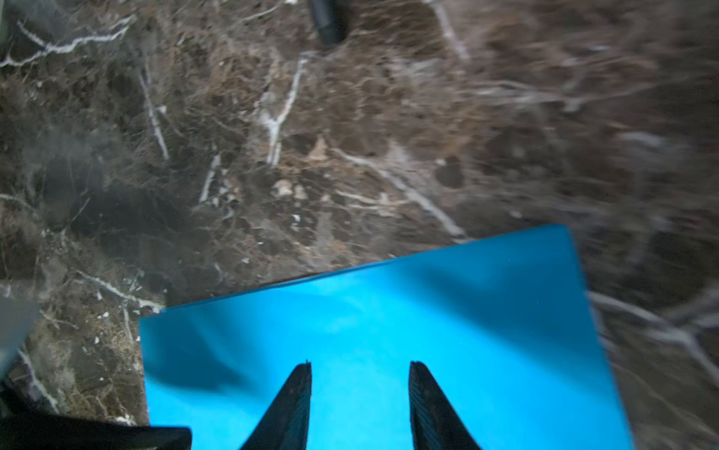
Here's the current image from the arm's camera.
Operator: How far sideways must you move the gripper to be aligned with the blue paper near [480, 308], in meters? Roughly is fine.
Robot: Approximately 0.07 meters to the right.
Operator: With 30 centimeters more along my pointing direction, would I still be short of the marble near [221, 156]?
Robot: No
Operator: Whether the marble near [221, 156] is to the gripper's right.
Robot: No
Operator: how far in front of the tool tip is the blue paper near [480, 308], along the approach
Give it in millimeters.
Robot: 42 millimeters in the pointing direction.
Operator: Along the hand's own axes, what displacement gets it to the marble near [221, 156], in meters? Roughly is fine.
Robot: Go 0.11 meters to the left, 0.05 meters up and 0.14 meters forward.
